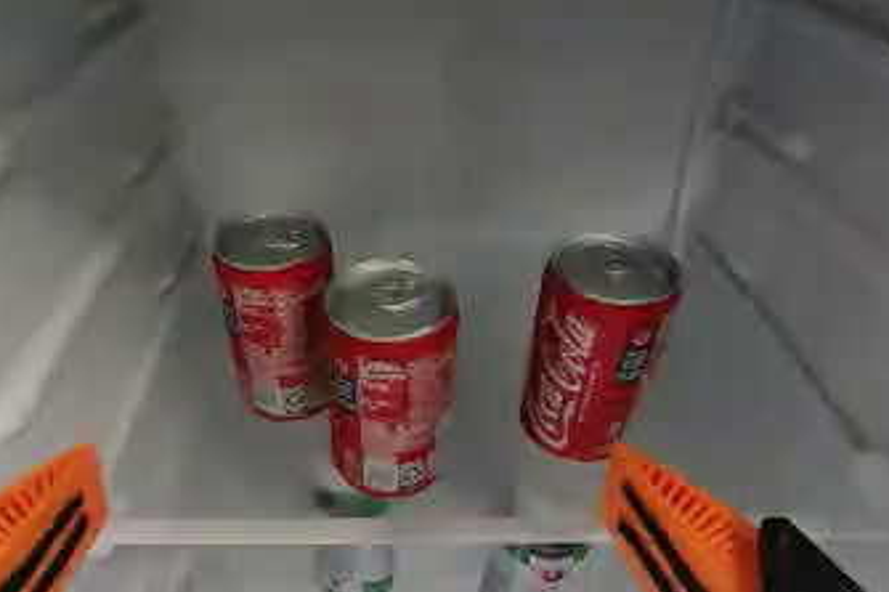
how long is the separate can actually, not in the image Answer: The true length of the separate can, not its pixel size, is 111 millimetres.
Please work out how wide the separate can is. Answer: To fit around the separate can, the fingers should spread 52 millimetres.
Tell me the distance between the camera and the separate can. Answer: From the viewpoint of this photo, the separate can is 272 millimetres away.
